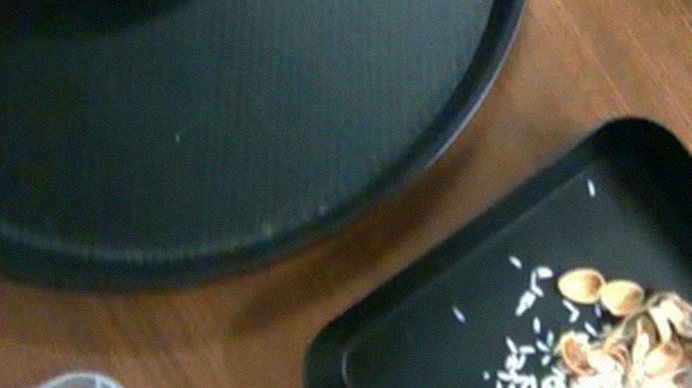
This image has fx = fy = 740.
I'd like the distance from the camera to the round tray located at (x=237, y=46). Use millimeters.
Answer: Roughly 362 millimetres.
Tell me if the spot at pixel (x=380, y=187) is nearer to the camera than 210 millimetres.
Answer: No.
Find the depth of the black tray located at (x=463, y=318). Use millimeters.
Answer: Roughly 330 millimetres.
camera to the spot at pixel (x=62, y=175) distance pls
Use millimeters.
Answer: Roughly 363 millimetres.
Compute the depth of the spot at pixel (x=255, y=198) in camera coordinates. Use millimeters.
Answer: Roughly 350 millimetres.
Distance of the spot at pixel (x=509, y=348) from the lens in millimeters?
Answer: Roughly 326 millimetres.
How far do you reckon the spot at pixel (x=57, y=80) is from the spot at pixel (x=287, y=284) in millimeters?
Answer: Roughly 144 millimetres.
